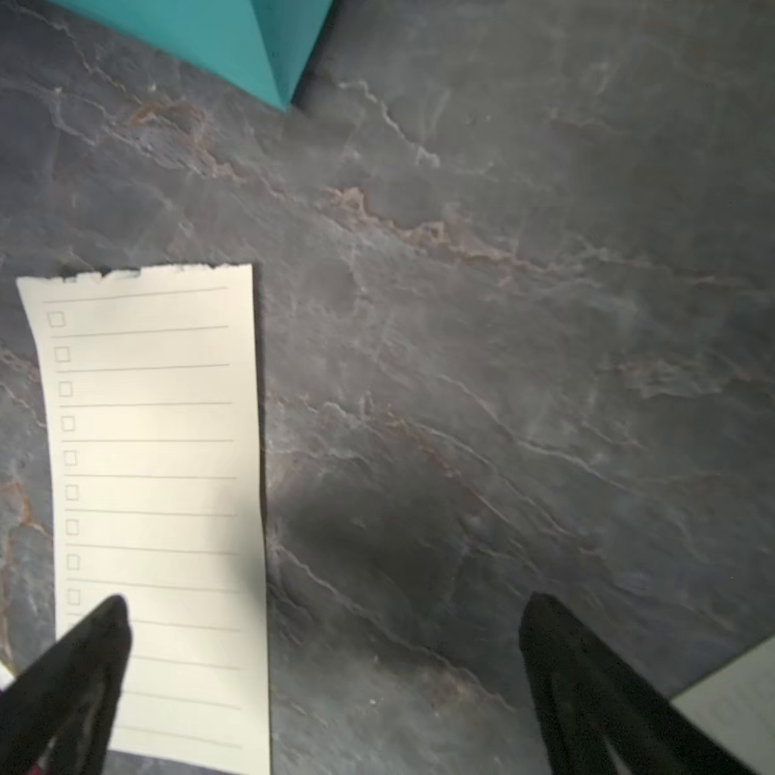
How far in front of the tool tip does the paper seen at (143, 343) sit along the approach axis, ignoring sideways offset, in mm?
The gripper's remaining advance to be level with the paper seen at (143, 343) is 59 mm.
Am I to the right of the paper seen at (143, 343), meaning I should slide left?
Yes
